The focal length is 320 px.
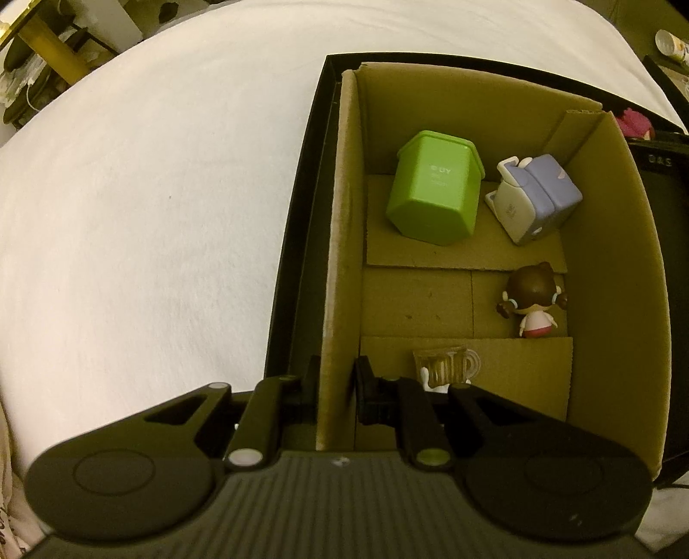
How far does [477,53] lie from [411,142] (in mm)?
203

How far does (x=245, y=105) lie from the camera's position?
0.870 feet

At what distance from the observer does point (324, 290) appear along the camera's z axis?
0.669ft

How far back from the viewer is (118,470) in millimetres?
45

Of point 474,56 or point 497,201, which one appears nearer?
point 497,201

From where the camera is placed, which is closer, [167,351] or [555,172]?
[555,172]

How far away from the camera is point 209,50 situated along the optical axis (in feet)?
0.997

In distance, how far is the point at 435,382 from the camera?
0.505ft

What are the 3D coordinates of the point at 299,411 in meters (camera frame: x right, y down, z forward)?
(-0.012, 0.038, 0.091)

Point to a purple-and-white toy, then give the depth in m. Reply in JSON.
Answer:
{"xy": [534, 198], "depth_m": 0.151}

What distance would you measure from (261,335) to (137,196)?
0.198m

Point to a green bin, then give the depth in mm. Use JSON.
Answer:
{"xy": [430, 193], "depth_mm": 153}

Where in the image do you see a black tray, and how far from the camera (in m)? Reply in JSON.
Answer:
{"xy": [297, 267], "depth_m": 0.207}

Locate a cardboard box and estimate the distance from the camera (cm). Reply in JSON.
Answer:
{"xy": [611, 267], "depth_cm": 12.9}

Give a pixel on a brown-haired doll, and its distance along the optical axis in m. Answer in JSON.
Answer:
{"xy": [534, 301], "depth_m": 0.158}

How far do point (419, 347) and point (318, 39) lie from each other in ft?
1.090

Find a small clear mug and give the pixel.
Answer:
(448, 366)

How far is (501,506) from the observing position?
40 mm

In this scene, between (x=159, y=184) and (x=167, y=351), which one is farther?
(x=159, y=184)

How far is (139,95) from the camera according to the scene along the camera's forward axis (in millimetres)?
309

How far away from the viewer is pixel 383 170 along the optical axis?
0.200m

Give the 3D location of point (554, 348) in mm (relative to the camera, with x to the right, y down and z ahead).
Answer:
(133, 38, 163)

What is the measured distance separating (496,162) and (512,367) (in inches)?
5.06
